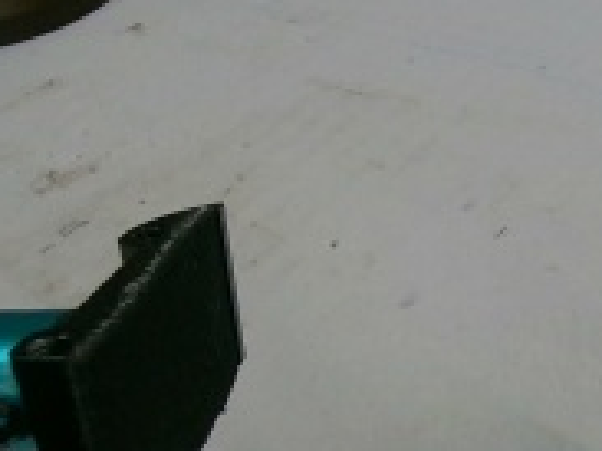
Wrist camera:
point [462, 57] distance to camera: 26 centimeters
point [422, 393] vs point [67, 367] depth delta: 8 centimeters
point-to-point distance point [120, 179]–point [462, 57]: 12 centimeters
